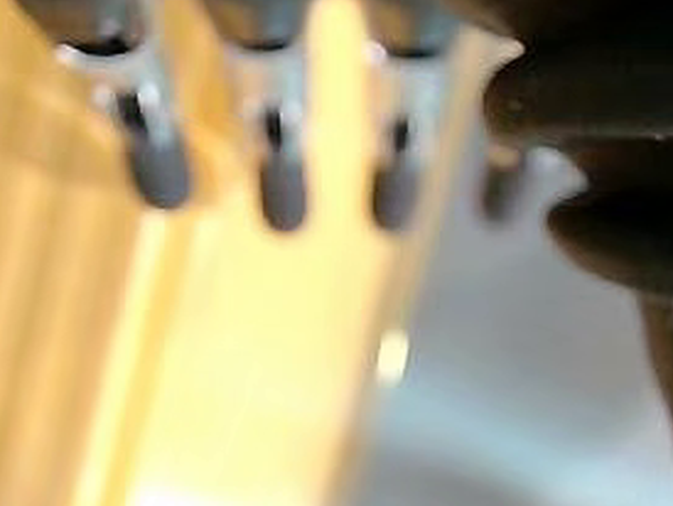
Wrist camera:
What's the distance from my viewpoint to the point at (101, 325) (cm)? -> 15 centimeters
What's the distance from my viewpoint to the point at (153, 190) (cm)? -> 14 centimeters
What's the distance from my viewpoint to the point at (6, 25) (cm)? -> 16 centimeters
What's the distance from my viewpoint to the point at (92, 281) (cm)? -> 16 centimeters
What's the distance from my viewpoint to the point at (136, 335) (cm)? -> 16 centimeters
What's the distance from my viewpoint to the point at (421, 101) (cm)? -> 13 centimeters
